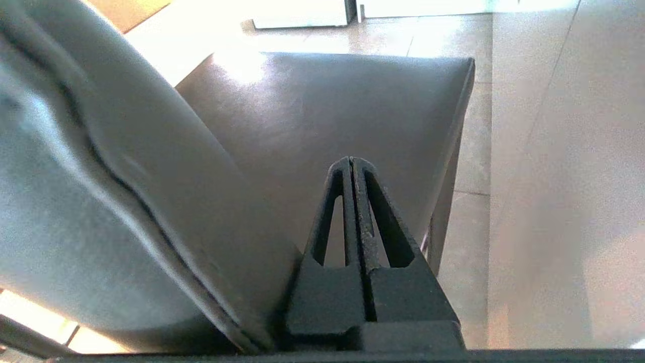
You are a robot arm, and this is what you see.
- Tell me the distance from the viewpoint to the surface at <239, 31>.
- 2.01 metres
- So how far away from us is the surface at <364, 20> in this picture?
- 1.81 metres
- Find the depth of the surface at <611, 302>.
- 0.21 metres
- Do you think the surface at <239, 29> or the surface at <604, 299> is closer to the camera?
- the surface at <604, 299>
